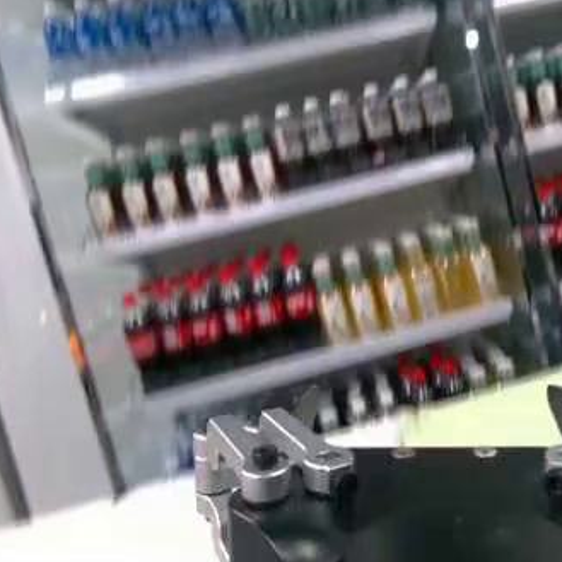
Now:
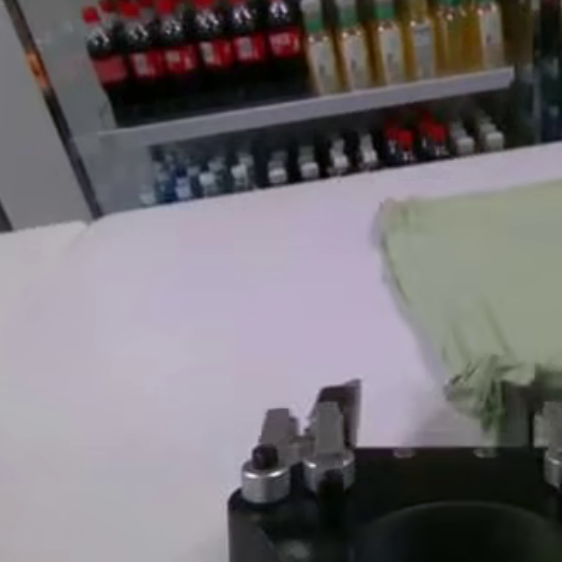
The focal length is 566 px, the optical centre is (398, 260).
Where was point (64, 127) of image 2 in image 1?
[95, 403]
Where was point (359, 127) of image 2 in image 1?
[374, 370]
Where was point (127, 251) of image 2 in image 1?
[151, 525]
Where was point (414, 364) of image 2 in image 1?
out of view
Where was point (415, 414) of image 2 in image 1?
out of view
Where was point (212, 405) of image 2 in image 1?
out of view
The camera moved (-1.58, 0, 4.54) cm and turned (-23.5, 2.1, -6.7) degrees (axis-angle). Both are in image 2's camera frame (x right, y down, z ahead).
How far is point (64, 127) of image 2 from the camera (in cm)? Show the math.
Match in image 1: (95, 403)
Lens distortion: small
Corrected for the turn = (95, 403) rotated by (23.5, -2.1, 6.7) degrees = (68, 130)
Parallax in x = 68 - 64 = 4 px, too small to triangulate
Estimated depth ≈ 107.8 cm
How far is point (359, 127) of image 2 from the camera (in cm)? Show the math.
Match in image 1: (374, 370)
Lens distortion: small
Corrected for the turn = (374, 370) rotated by (23.5, -2.1, 6.7) degrees = (354, 130)
Parallax in x = 354 - 359 = -5 px, too small to triangulate
Estimated depth ≈ 142.6 cm
